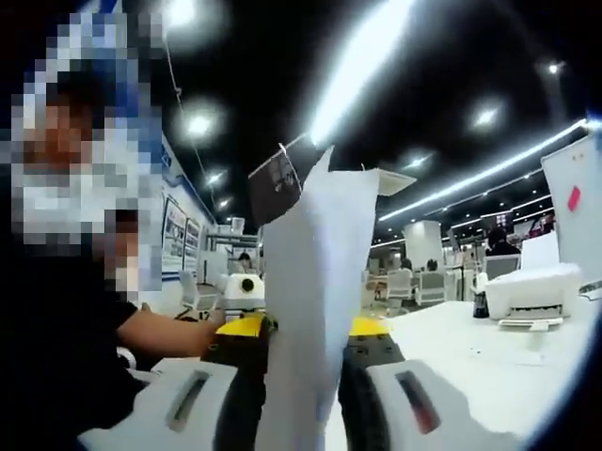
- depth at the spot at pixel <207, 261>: 13.8 feet
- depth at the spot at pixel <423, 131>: 7.4 feet
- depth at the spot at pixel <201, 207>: 13.4 feet
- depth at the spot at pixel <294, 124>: 8.0 feet
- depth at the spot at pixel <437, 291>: 7.8 feet
